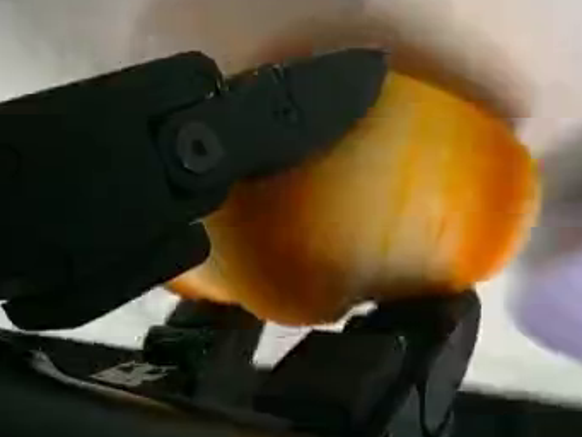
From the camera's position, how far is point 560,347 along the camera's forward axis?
10.01 inches

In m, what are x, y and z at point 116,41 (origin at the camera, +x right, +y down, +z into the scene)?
(-0.040, -0.041, 0.164)

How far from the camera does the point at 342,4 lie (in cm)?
14.0

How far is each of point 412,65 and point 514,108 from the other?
0.094ft

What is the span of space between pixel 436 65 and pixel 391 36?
0.013 metres

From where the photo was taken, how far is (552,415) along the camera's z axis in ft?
2.405

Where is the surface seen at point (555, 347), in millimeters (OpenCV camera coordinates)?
(104, 51, 253)

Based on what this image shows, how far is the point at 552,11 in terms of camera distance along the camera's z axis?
13.1 centimetres

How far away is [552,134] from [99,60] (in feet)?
0.373

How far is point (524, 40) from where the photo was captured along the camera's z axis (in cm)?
13.9

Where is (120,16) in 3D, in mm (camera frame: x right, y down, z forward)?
(-37, -44, 155)

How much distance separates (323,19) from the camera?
0.145m

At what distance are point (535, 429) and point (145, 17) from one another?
712 millimetres

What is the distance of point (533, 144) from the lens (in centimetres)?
17.3

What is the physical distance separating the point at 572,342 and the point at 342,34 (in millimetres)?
172

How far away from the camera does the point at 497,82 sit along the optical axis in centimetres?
15.3

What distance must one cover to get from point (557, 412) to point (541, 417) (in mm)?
20

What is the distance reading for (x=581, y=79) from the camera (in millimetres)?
147
